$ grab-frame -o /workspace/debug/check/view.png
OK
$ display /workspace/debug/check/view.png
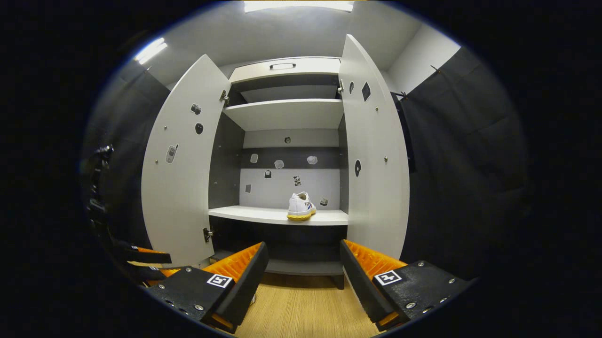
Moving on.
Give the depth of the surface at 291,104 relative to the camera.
500 mm
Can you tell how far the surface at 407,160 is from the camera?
162 mm
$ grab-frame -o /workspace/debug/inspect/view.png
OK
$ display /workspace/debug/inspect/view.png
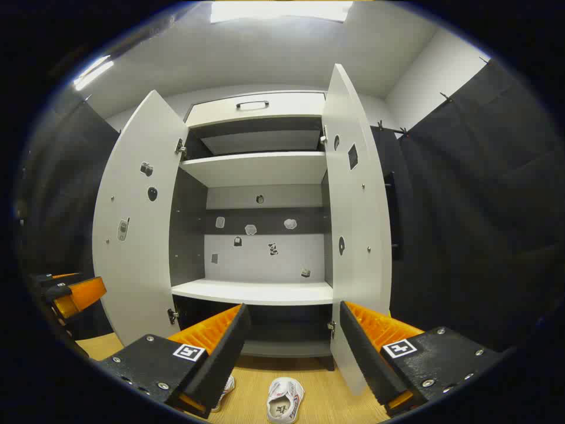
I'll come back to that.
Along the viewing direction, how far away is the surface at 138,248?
340 mm
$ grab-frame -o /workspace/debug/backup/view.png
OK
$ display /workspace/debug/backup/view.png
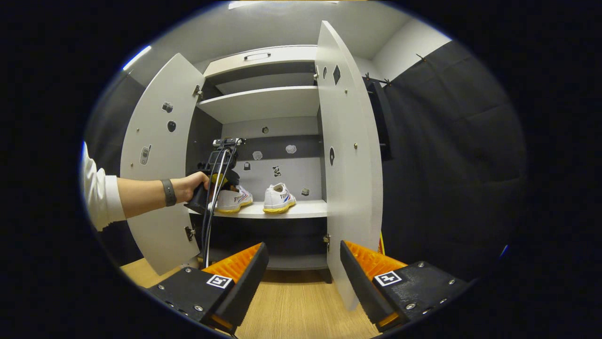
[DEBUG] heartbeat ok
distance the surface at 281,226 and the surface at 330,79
628 mm
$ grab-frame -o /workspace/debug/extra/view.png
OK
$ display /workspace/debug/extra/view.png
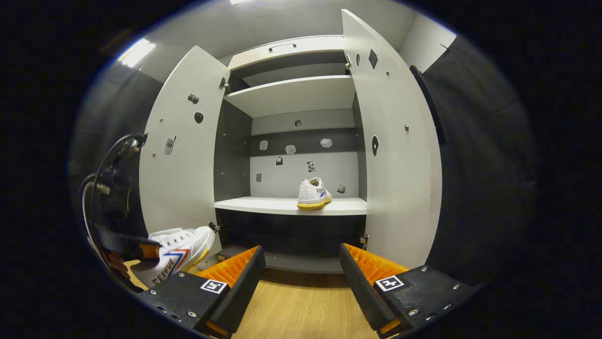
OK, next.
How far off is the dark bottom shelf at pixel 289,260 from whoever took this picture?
375 mm
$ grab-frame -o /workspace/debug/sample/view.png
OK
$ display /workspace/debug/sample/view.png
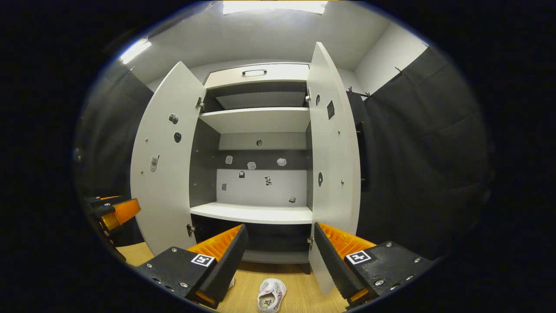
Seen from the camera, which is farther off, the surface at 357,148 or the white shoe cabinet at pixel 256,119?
the white shoe cabinet at pixel 256,119
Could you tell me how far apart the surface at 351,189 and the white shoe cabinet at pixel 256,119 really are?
520 mm
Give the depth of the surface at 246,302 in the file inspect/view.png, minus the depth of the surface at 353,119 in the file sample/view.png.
227 mm
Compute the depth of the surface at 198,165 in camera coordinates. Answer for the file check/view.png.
392 mm
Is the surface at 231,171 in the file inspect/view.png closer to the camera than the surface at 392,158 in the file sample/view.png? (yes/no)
yes
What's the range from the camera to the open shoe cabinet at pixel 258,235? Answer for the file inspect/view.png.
738 mm
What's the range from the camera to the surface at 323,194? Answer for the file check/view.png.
686 mm
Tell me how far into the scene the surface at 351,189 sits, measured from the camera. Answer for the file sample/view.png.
180 mm
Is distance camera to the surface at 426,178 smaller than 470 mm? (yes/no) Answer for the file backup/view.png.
no
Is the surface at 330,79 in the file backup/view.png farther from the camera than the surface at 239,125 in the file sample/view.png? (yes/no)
no
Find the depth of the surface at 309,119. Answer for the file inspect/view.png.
569 mm
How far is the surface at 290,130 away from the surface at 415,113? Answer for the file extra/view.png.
615 mm
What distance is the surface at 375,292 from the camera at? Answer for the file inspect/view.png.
194 mm
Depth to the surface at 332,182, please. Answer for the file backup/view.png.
330 mm
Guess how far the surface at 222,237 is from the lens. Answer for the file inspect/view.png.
742 mm
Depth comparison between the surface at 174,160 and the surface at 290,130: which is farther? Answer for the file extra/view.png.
the surface at 290,130
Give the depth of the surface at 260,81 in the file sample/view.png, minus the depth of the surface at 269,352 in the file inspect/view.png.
157 mm
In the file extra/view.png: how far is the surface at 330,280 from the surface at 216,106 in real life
775 mm
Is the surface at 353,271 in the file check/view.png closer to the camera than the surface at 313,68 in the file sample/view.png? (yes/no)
yes
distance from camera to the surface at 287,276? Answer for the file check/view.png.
452 mm
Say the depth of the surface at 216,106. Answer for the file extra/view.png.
452 mm
